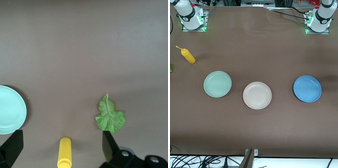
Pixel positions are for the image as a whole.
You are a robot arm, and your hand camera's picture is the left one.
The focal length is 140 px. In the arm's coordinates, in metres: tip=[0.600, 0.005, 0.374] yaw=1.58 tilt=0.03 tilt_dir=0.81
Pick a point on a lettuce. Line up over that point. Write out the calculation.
Lettuce: at (110, 117)
Going straight down, the gripper lands at: (67, 86)
Offset right in the picture ≈ 0.176 m
Offset up in the picture ≈ -0.129 m
Picture right, in the arm's axes = (cos(yaw), sin(yaw)) = (cos(1.58), sin(1.58)) = (-0.009, 1.000)
Picture up, in the arm's axes = (-sin(yaw), cos(yaw)) = (-1.000, -0.009)
Move = offset right × picture right + offset up × picture up = 0.176 × (-0.009, 1.000) + (-0.129) × (-1.000, -0.009) = (0.127, 0.177) m
New position = tip + move = (0.600, 0.005) + (0.127, 0.177) = (0.727, 0.182) m
Length of the move = √(0.127² + 0.177²) = 0.218 m
Already lined up (within 0.02 m)? 0.218 ≥ 0.02, so no
